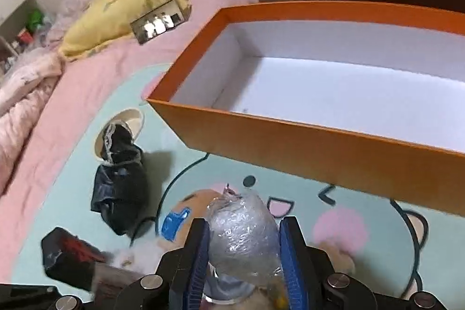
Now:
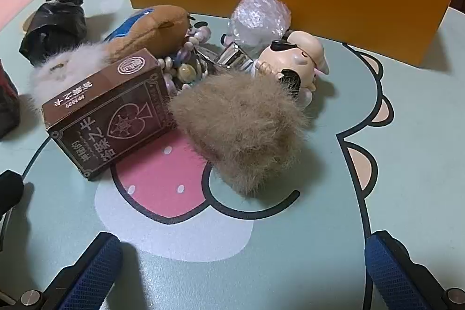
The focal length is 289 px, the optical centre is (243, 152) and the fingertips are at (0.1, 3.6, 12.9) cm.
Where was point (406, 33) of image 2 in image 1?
[462, 189]
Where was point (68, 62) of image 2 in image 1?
[133, 260]
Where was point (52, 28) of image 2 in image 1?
[112, 200]
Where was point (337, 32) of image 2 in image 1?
[380, 190]
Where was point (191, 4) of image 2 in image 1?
[237, 156]
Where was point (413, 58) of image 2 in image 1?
out of view
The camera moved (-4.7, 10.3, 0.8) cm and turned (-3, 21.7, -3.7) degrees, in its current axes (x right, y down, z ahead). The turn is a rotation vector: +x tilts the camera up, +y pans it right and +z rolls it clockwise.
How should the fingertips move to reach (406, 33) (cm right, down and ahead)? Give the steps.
Same point in image 1: (462, 189)
Lens distortion: too large to triangulate
Depth by eye: about 16.0 cm
Right of the camera: about 11.0 cm
Down from the camera: about -8.1 cm
Offset = (right, down, depth) - fingertips = (11.0, -8.1, 16.0) - (0.1, 3.6, 12.9) = (10.9, -11.7, 3.1) cm
Between the fingers? no
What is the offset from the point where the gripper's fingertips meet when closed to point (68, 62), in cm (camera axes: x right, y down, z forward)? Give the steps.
Same point in image 1: (133, 260)
Lens distortion: too large to triangulate
Depth by eye: about 14.1 cm
Right of the camera: about -10.4 cm
Down from the camera: about -5.3 cm
Offset = (right, down, depth) - fingertips = (-10.4, -5.3, 14.1) - (0.1, 3.6, 12.9) = (-10.5, -8.9, 1.2) cm
Between the fingers? no
